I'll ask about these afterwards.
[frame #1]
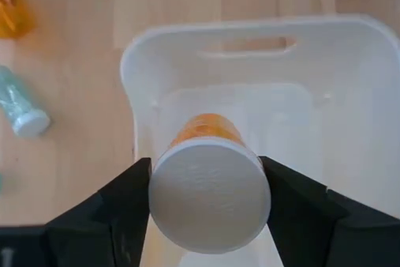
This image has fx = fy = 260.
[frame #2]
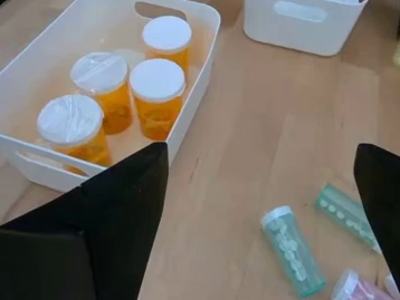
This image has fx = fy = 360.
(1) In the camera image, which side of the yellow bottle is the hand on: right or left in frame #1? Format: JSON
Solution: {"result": "right"}
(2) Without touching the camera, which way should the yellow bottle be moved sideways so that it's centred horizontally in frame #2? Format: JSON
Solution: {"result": "right"}
